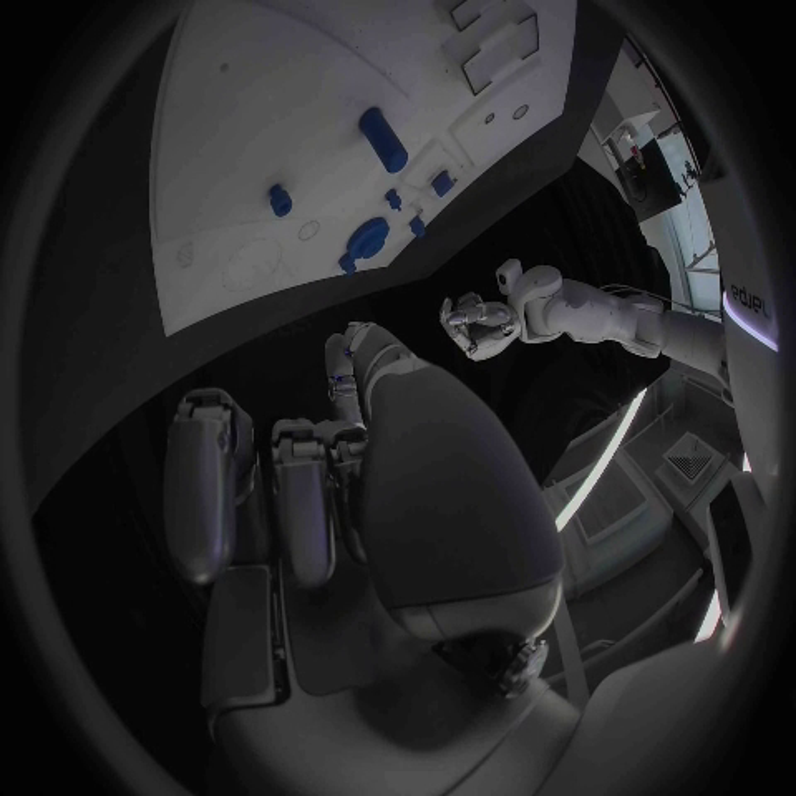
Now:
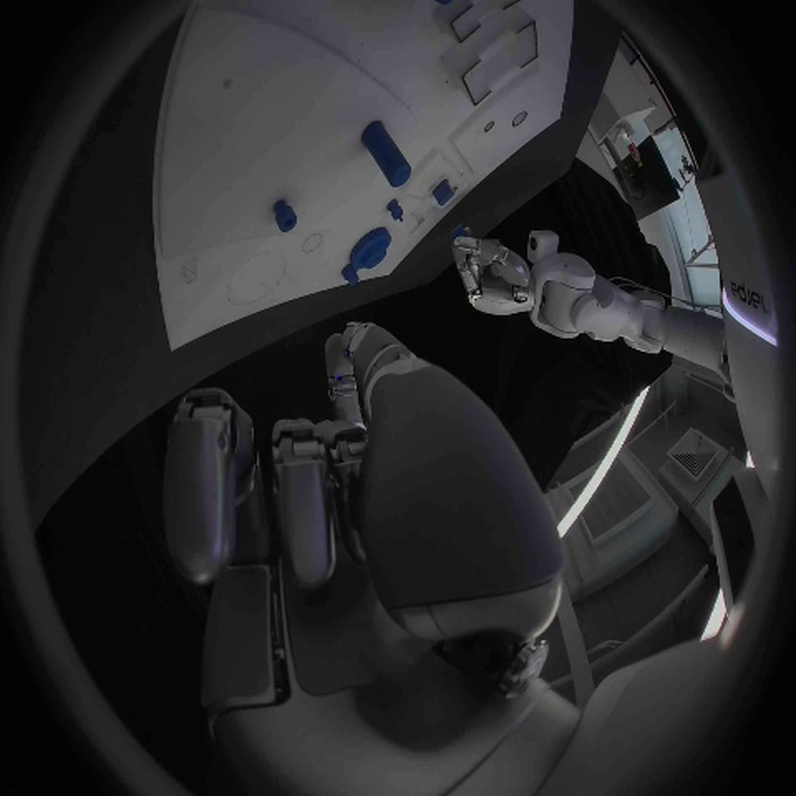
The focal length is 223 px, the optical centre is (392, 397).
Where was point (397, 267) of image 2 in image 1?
[395, 259]
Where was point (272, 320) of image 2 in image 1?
[268, 309]
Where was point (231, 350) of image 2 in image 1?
[226, 338]
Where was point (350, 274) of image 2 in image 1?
[347, 264]
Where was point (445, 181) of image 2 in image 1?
[444, 172]
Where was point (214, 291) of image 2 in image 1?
[210, 276]
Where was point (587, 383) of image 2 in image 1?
[585, 383]
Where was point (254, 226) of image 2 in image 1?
[250, 210]
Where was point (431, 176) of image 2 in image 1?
[430, 166]
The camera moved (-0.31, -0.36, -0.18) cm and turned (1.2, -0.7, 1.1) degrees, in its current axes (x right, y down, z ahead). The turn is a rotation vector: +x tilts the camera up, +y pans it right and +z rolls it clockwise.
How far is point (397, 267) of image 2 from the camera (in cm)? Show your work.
Same point in image 1: (395, 259)
Lens distortion: too large to triangulate
Estimated depth ≈ 44.8 cm
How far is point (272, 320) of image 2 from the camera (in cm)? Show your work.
Same point in image 1: (268, 309)
Lens distortion: too large to triangulate
Estimated depth ≈ 28.5 cm
